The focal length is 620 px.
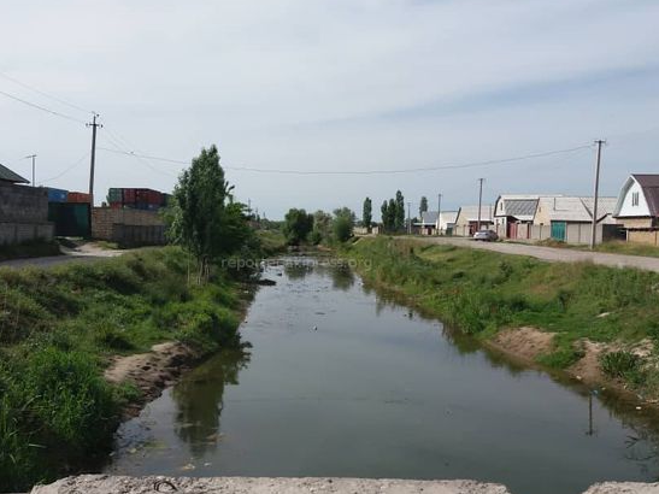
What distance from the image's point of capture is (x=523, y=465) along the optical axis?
8902mm

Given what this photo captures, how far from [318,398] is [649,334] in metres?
7.62

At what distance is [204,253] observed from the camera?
2438cm

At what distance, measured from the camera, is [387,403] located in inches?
469

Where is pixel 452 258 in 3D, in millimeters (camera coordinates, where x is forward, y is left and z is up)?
(38198, -7412, -711)

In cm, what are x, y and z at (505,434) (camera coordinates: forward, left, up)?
(1037, -289, -310)

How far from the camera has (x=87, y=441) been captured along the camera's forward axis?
8.28 meters

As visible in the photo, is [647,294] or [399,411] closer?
[399,411]

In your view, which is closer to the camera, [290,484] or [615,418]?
[290,484]

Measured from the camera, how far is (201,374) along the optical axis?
13.9 m

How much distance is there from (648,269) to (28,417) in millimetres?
19708

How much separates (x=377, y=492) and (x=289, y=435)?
501 cm

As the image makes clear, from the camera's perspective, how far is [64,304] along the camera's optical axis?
14083 millimetres

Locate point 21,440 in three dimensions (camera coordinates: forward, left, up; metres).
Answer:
(6.68, 3.42, -2.14)

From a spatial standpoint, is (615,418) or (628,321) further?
(628,321)

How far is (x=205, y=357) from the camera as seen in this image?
15.4m

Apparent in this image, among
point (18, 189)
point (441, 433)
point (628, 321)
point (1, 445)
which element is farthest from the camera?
point (18, 189)

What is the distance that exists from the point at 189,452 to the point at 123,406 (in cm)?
208

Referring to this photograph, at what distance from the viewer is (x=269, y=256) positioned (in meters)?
60.4

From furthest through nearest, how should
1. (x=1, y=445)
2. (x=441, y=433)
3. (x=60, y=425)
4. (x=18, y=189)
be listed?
1. (x=18, y=189)
2. (x=441, y=433)
3. (x=60, y=425)
4. (x=1, y=445)

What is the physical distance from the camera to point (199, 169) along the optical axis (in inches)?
939

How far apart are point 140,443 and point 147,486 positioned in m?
4.44

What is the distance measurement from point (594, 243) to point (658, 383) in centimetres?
3315
